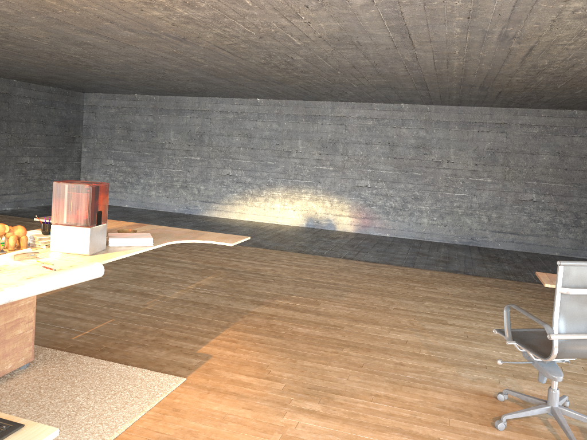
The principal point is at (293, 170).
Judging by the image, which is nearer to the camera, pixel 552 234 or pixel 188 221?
pixel 552 234

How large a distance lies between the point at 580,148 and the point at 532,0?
6.83 m

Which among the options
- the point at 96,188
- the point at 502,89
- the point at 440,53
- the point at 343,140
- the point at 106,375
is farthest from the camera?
the point at 343,140

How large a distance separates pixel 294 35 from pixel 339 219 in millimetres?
6196

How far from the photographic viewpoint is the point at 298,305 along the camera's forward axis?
489 cm

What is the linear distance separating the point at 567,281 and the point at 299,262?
4386 millimetres

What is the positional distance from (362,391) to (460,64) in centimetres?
358

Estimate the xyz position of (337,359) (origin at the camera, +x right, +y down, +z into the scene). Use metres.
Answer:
(0.32, 1.37, 3.68)

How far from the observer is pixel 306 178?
10.4 m

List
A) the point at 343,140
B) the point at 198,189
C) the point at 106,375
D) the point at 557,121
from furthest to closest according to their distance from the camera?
the point at 198,189
the point at 343,140
the point at 557,121
the point at 106,375

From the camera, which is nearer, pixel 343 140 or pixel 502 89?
pixel 502 89

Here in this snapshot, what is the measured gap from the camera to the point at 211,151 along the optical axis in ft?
36.2

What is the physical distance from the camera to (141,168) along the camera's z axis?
1158 cm

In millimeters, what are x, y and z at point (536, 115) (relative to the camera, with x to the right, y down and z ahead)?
(4377, -998, 9101)

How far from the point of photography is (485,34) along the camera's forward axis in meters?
4.04

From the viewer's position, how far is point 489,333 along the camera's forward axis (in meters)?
4.44

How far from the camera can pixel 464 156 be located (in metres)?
9.48

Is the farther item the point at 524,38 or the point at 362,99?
the point at 362,99

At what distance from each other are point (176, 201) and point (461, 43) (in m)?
8.24

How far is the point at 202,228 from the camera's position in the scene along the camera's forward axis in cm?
946

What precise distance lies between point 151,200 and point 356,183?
472 cm

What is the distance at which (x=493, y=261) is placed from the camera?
810cm

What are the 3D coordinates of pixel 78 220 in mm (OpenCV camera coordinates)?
(-1960, 450, 4607)
